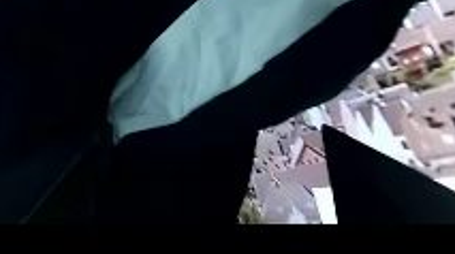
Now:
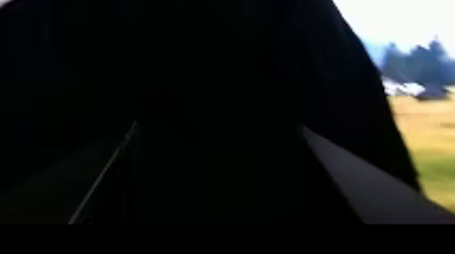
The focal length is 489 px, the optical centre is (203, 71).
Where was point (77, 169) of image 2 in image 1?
on the gripper
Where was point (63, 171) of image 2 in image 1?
on the gripper
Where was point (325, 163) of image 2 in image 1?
on the gripper
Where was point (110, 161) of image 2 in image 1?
on the gripper
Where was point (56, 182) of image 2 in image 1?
on the gripper
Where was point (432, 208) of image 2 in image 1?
on the gripper
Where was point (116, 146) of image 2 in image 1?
on the gripper
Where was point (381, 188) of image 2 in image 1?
on the gripper
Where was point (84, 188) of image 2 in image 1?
on the gripper
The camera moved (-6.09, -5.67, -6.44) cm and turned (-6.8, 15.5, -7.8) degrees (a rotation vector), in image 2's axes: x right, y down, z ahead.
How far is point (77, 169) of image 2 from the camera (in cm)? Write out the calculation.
Match in image 1: it moves with the camera, so can't triangulate
Estimated depth ≈ 15.2 cm
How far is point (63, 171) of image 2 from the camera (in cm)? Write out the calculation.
Match in image 1: it moves with the camera, so can't triangulate
Estimated depth ≈ 15.0 cm
